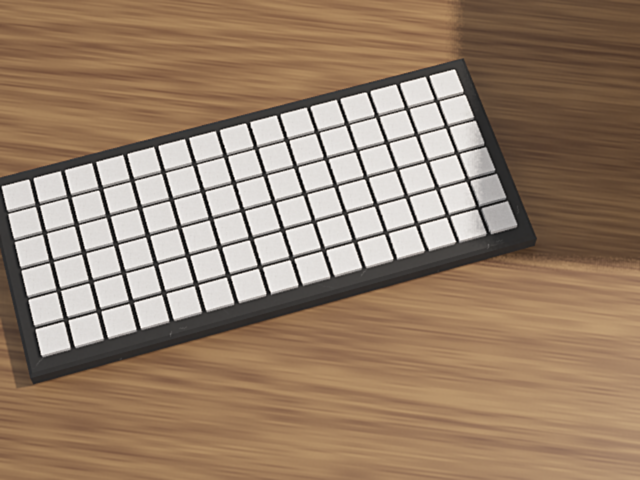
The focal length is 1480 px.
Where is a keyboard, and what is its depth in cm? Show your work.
Location: (254, 218)
Endpoints: (8, 283), (499, 147)
Span in the image = sqrt((499 - 8)^2 + (283 - 147)^2) = 509 px
Actual span ≈ 30.0 cm
Depth = focal length * actual span / span in the image = 1480 * 30.0 / 509 = 87.2 cm
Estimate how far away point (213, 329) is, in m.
0.841
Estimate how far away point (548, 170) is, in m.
0.897
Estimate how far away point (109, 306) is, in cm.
84.2
